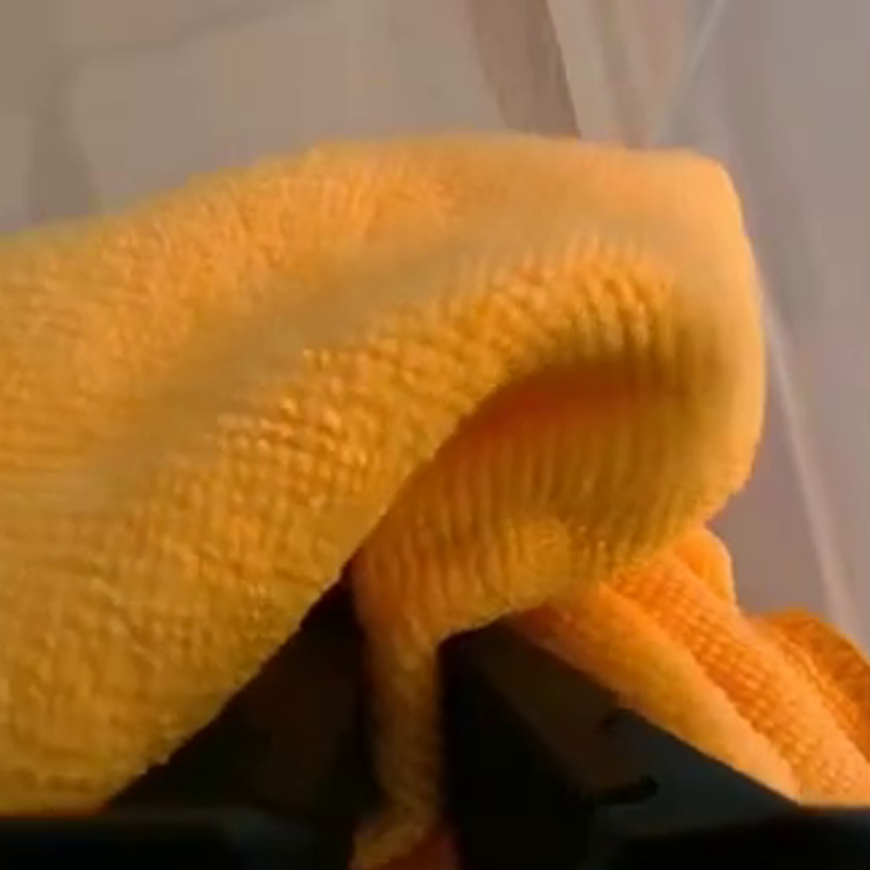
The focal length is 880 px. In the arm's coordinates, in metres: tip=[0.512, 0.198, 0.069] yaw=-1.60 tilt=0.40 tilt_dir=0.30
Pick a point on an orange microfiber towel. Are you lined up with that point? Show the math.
Orange microfiber towel: pixel (116, 484)
Spot straight below the gripper: (420, 584)
Gap right in the picture ≈ -0.023 m
Gap up in the picture ≈ 0.018 m
Picture right, in the arm's axes = (cos(yaw), sin(yaw)) = (cos(-1.60), sin(-1.60)) = (-0.029, -1.000)
Picture up, in the arm's axes = (-sin(yaw), cos(yaw)) = (1.000, -0.029)
Move = gap right × picture right + gap up × picture up = -0.023 × (-0.029, -1.000) + 0.018 × (1.000, -0.029) = (0.019, 0.022) m
Target = tip + move = (0.512, 0.198) + (0.019, 0.022) = (0.531, 0.220) m
Distance to move = √(0.019² + 0.022²) = 0.029 m
Lined up (within 0.02 m)? 0.029 ≥ 0.02, so no
